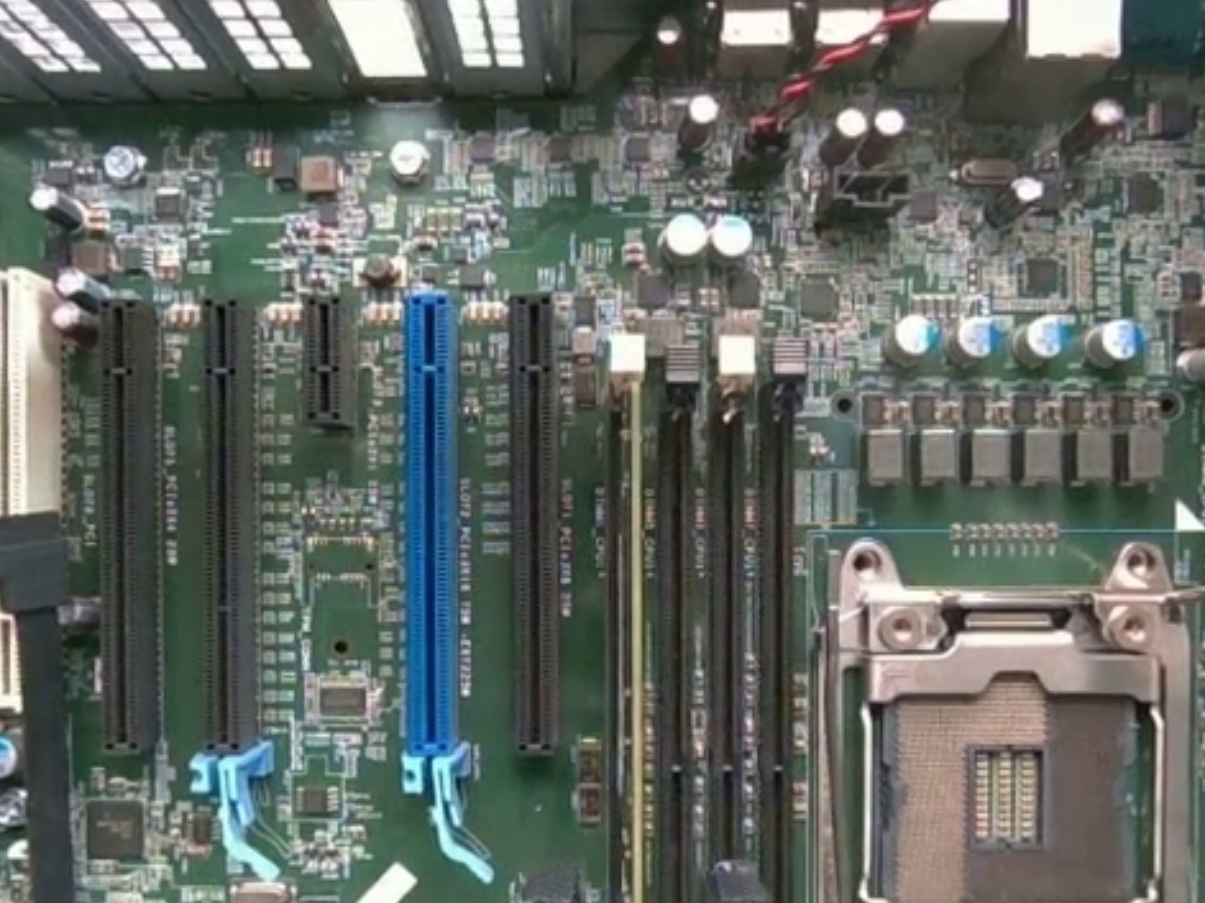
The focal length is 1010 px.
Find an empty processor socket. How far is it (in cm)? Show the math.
Position in the image: (1009, 784)
Edges: (858, 772), (1185, 772)
Apparent span = 1185 - 858 = 327 px
Real span ~ 6.8 cm
Depth = focal length * real span / apparent span = 1010 * 6.8 / 327 = 21.0 cm
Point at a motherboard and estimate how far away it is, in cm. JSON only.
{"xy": [349, 551], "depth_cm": 20.6}
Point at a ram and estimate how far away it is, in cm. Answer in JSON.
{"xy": [633, 679], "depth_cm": 19.3}
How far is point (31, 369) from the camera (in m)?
0.194
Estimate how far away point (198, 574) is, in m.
0.206
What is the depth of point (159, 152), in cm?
20.6
